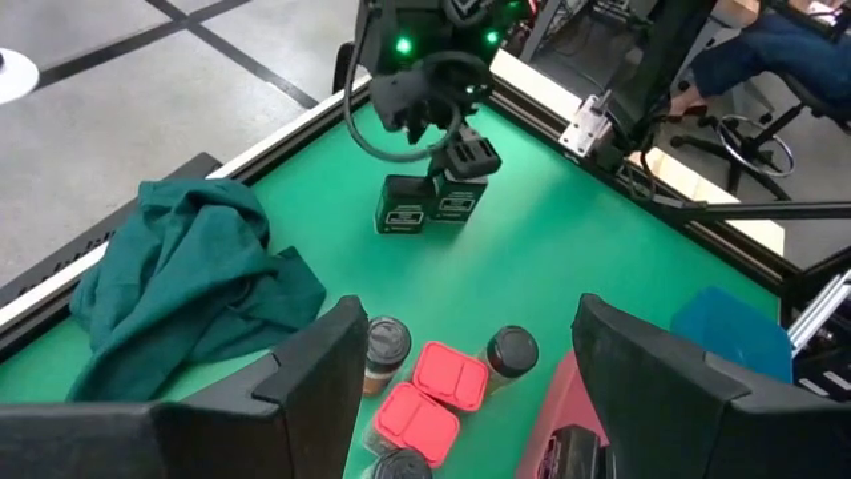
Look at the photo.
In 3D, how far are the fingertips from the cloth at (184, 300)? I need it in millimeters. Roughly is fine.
344 millimetres.
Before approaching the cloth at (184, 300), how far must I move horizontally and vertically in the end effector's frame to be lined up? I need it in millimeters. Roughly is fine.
224 millimetres left, then 117 millimetres down.
